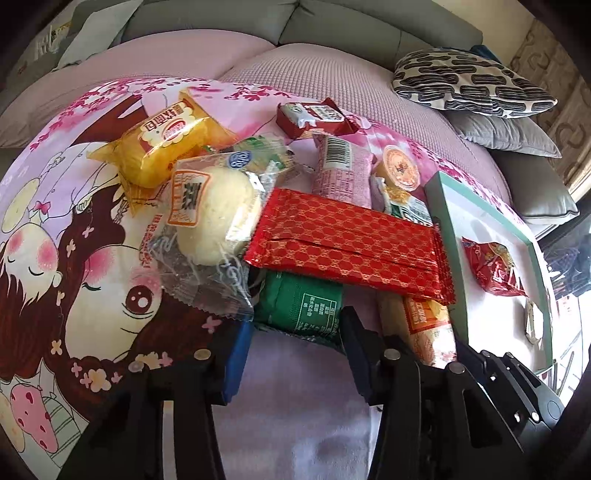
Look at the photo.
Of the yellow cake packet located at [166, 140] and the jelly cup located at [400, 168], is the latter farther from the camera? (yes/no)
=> Yes
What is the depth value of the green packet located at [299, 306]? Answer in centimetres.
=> ~11.0 centimetres
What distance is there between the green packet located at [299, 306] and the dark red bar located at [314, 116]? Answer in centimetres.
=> ~19.2 centimetres
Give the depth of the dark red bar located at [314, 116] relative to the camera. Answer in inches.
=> ~7.9 inches
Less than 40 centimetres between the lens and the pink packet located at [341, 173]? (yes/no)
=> Yes
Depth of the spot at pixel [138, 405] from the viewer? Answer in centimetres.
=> ~4.7 centimetres
